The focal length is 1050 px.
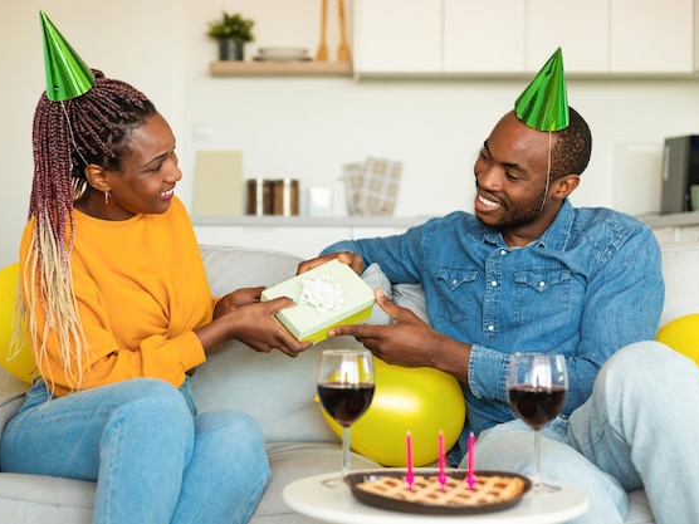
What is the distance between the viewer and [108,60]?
17.2 feet

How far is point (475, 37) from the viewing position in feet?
16.9

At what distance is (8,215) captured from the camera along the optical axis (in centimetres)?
523

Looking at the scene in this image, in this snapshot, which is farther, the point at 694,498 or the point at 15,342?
the point at 15,342

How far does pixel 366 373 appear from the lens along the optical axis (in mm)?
1585

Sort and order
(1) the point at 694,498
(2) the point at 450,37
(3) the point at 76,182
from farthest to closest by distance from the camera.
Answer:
(2) the point at 450,37, (3) the point at 76,182, (1) the point at 694,498

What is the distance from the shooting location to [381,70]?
518cm

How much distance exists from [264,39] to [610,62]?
1.77 metres

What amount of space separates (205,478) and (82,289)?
0.47 metres

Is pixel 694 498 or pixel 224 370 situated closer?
pixel 694 498

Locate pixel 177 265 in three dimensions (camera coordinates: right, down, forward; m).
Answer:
(-0.39, 0.01, 2.35)

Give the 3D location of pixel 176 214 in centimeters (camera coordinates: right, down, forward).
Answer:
(-40, -11, 241)

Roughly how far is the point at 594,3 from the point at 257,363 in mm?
3364

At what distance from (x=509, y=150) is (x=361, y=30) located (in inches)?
116

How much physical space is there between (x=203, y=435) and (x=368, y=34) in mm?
3482

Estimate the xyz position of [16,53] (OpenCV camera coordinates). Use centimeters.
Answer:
(-167, -105, 522)

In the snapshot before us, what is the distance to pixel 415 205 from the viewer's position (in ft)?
18.1

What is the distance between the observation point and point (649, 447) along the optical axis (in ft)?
6.01

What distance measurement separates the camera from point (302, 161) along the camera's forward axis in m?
5.53

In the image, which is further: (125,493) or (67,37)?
(67,37)

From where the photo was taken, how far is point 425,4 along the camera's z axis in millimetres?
5135

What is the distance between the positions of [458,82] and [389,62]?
0.50 meters

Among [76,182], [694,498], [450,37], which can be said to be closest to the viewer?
[694,498]
